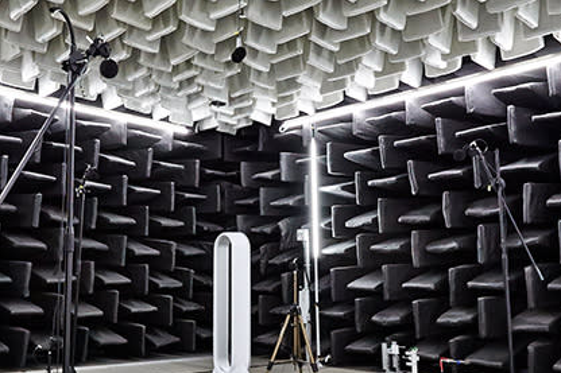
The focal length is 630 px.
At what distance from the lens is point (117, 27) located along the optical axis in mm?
4596

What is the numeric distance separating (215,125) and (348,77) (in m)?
2.16

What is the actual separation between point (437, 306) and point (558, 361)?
1370mm

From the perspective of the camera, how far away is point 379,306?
639 cm

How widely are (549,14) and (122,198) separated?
175 inches

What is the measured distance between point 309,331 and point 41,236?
286 centimetres

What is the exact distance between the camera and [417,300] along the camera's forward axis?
583cm

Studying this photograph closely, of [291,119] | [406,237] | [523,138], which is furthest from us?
[291,119]

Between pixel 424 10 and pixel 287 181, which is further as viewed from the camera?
pixel 287 181

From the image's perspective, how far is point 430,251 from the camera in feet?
18.7

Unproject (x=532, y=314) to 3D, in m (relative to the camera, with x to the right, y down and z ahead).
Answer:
(1.99, 1.01, 5.03)

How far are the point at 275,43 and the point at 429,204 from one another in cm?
234

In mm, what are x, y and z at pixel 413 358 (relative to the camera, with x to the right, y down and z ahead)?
(1186, 1534, 5686)

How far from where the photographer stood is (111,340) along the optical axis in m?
6.31

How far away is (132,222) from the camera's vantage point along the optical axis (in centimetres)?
668

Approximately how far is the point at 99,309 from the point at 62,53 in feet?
8.70

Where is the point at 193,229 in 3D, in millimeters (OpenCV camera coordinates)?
(-1001, 489, 7296)

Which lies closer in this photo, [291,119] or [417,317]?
[417,317]

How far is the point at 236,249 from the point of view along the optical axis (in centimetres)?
390

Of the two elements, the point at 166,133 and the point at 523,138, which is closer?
the point at 523,138

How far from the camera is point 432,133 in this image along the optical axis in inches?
235

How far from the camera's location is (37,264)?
6169 mm

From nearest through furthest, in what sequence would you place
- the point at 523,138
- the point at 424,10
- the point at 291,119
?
the point at 424,10 → the point at 523,138 → the point at 291,119
